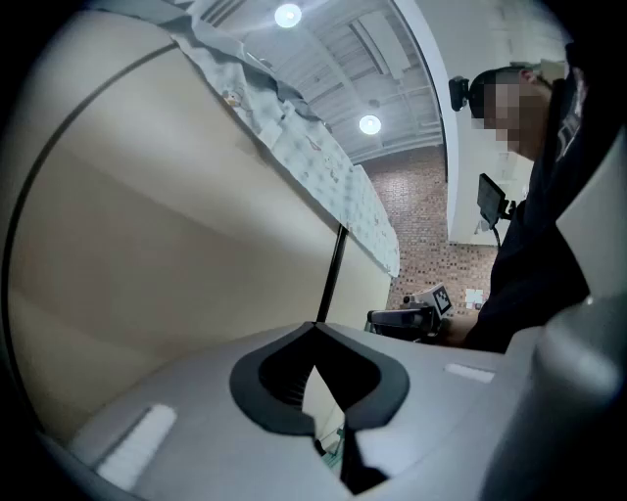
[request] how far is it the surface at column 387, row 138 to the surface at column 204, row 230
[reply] Roughly 540.8 cm.
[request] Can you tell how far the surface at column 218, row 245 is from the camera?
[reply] Roughly 28.3 cm.
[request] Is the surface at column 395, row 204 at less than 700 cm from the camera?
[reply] Yes.
